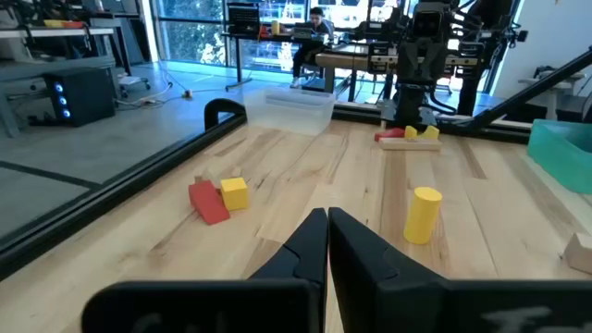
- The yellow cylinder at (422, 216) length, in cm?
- close to 6.6 cm
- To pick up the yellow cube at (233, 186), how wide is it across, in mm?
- 31 mm
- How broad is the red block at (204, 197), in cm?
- 3.3 cm or so.
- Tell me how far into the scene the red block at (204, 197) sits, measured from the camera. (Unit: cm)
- I'd say 37.9 cm.
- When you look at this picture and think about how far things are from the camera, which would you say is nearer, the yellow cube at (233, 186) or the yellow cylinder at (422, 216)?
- The yellow cylinder is nearer.
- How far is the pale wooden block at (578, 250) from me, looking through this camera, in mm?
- Estimated at 312 mm.
